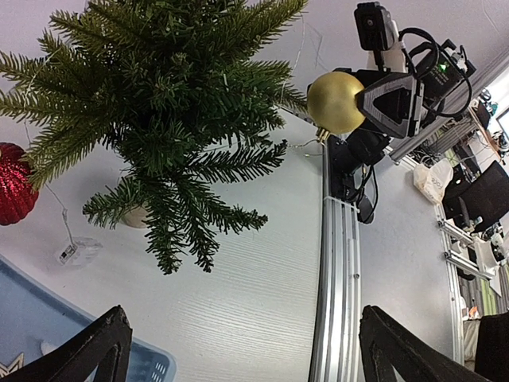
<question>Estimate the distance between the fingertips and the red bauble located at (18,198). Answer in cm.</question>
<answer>16 centimeters</answer>
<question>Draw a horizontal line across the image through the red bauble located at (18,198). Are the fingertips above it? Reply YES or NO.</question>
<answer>NO</answer>
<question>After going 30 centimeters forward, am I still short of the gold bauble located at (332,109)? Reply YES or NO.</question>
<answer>NO</answer>
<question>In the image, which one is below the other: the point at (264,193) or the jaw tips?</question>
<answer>the jaw tips</answer>
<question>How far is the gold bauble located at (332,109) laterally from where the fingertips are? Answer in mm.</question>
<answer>70 millimeters right</answer>
